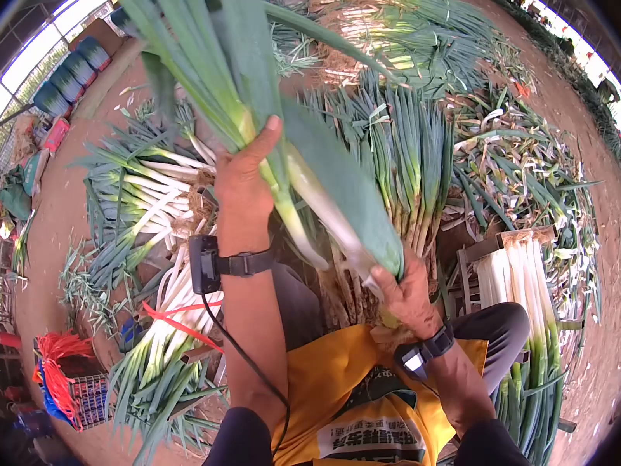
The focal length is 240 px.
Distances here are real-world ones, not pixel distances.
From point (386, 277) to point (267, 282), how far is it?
0.494 ft

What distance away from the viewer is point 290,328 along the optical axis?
30.6cm

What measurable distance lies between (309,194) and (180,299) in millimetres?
442

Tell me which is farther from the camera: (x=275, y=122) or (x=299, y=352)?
(x=299, y=352)

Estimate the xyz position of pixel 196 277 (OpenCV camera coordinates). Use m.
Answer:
(-0.130, 0.051, 0.249)

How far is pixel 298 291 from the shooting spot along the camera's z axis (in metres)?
0.35

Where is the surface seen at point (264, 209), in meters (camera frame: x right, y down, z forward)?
(-0.051, -0.027, 0.264)

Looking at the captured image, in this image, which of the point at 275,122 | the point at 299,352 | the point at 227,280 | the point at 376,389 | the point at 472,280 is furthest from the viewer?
the point at 472,280

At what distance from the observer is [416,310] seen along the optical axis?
289 millimetres

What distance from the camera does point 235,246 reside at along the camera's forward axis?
24.5 cm

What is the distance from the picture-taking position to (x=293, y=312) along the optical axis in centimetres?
31.8

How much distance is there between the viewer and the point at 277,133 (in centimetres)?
23.1

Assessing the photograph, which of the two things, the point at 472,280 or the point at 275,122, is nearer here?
the point at 275,122

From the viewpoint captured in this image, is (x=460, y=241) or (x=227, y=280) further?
(x=460, y=241)

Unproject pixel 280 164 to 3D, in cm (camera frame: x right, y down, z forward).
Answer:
(-3.5, -8.1, 27.4)

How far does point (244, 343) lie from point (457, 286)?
0.77m

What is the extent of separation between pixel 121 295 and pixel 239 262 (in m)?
1.02

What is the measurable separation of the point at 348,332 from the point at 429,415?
25.1 centimetres

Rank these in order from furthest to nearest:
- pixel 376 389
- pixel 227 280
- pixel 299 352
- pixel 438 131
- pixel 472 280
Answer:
1. pixel 438 131
2. pixel 472 280
3. pixel 376 389
4. pixel 299 352
5. pixel 227 280

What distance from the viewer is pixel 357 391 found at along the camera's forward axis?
36.7 cm

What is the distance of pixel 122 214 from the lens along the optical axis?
2.763 ft

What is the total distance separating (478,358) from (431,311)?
0.20 metres

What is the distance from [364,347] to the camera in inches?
17.14
